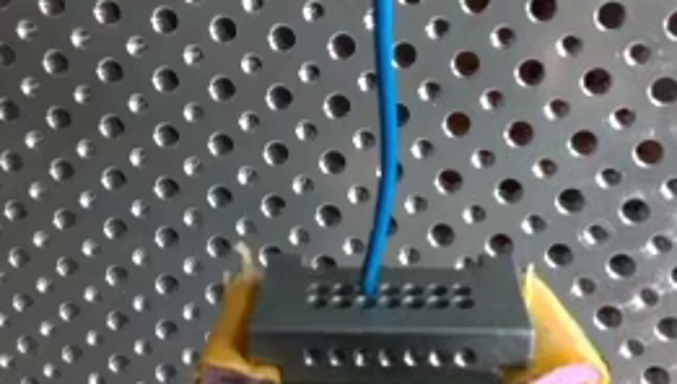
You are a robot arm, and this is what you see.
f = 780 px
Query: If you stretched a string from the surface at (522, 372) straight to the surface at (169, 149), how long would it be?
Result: 19 centimeters.
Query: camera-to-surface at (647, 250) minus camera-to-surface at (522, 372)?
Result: 14 centimeters.
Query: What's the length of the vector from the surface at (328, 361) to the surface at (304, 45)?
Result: 16 centimeters.
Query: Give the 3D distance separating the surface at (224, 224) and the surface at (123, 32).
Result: 7 centimeters.
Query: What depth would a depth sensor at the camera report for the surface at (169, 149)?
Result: 28 centimeters.
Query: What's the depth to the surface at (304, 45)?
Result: 25 centimeters.
